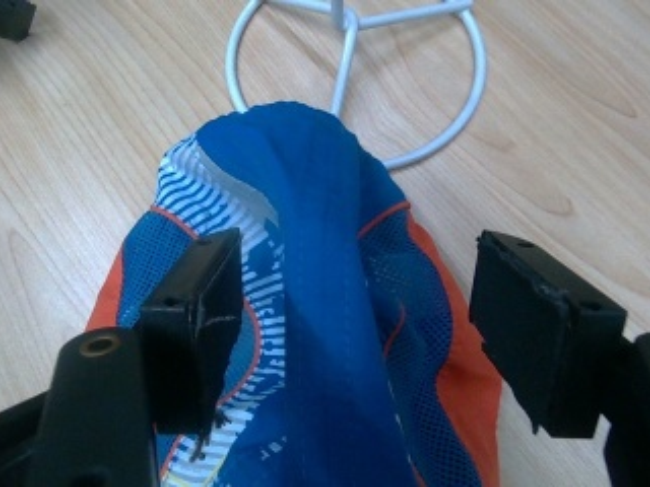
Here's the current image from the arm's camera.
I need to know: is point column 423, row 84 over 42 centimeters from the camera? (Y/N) N
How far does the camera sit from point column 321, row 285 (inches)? 3.9 inches
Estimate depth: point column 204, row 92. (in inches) 9.4 inches
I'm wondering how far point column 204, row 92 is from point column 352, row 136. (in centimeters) 11.9 centimeters
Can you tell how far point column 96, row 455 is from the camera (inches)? 1.9 inches
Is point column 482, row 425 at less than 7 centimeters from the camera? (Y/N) N
